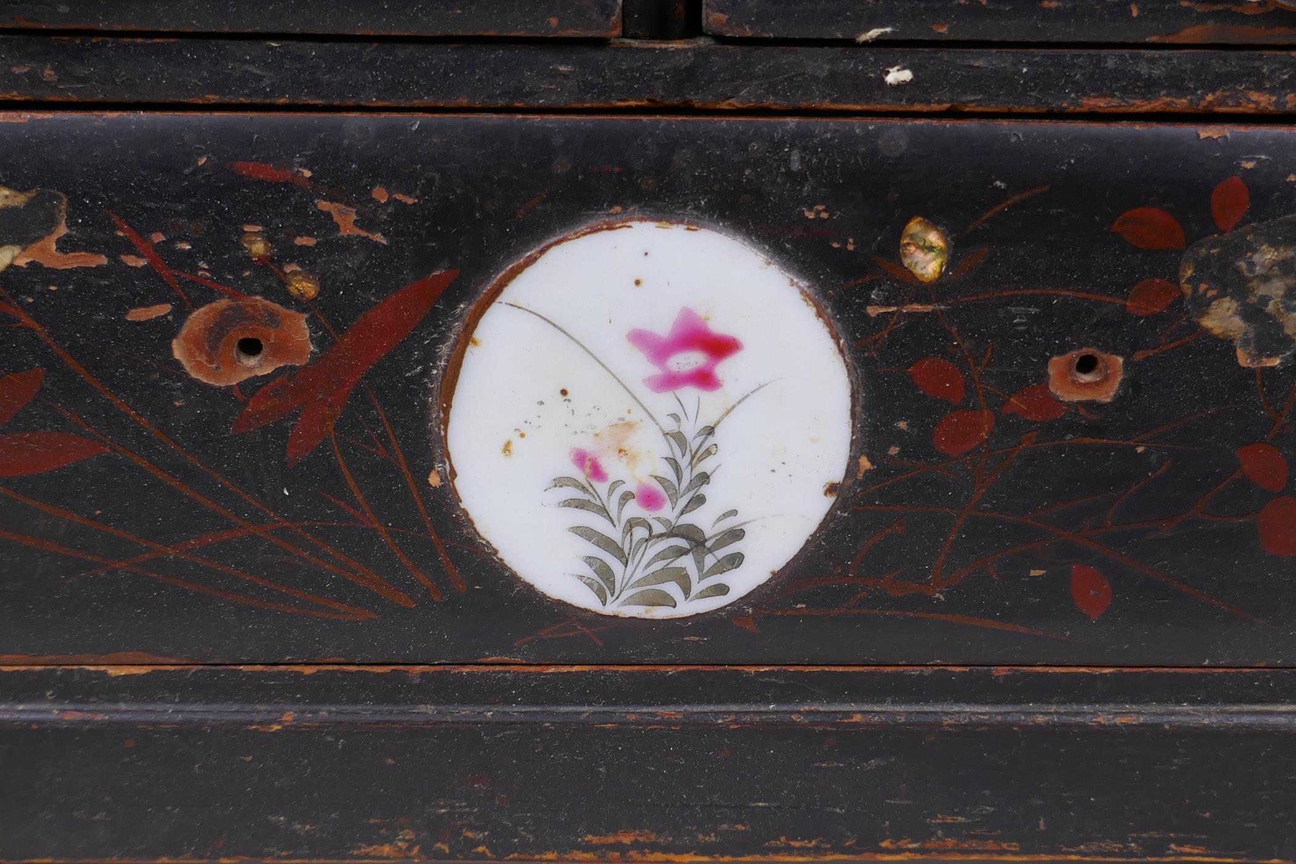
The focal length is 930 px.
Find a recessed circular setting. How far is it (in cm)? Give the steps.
Position in the image: (648, 420)
Opposite edges: (446, 427), (850, 408)
Apparent size = √((850 - 446)² + (427 - 408)²) = 404 px
True size ≈ 6.0 cm
Depth = focal length · true size / apparent size = 930 · 6.0 / 404 = 13.8 cm
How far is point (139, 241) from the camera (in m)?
0.130
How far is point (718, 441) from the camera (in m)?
0.139
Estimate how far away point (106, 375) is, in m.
0.136
